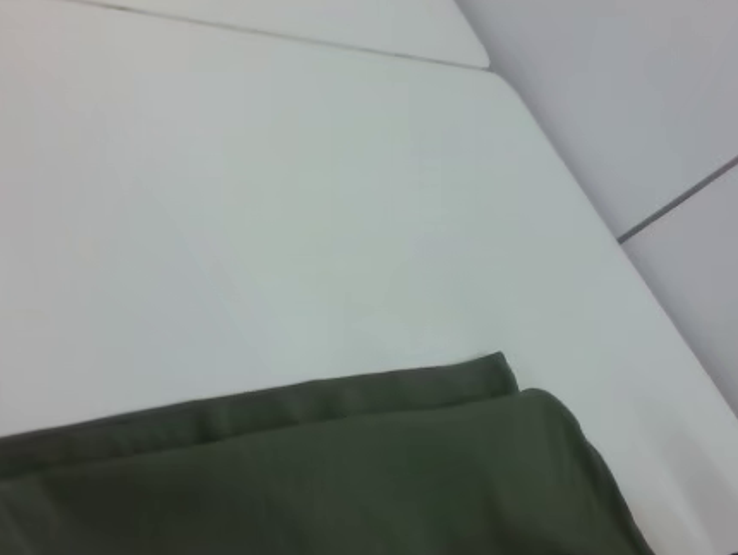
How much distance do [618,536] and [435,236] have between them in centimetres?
20.5

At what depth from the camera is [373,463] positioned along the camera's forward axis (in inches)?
18.38

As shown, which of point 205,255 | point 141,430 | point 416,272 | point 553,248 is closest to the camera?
point 141,430

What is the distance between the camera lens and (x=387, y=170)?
0.655 meters

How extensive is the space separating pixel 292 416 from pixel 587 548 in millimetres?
202

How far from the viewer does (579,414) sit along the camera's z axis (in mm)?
654

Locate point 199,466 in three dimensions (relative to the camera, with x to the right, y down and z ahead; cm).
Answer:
(-6.3, 7.1, 38.7)

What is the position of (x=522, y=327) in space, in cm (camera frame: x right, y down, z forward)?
(9.6, 3.2, 66.7)

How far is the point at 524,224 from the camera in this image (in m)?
0.771

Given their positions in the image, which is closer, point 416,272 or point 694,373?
point 416,272

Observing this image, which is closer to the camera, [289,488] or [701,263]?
[289,488]

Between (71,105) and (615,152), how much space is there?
0.557m

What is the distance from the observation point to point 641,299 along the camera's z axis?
85.6cm

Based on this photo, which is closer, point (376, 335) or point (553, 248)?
point (376, 335)

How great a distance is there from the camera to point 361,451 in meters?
0.466

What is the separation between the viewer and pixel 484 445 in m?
0.540

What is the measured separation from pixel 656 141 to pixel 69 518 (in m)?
0.670

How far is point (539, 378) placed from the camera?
0.643 metres

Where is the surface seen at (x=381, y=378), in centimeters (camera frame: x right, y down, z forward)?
(0.6, 5.0, 51.3)

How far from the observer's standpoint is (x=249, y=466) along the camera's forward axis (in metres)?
0.407

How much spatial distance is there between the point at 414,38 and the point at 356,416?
428mm

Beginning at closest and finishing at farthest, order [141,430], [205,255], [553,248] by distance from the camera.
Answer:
[141,430]
[205,255]
[553,248]

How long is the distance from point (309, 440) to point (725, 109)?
0.546 m
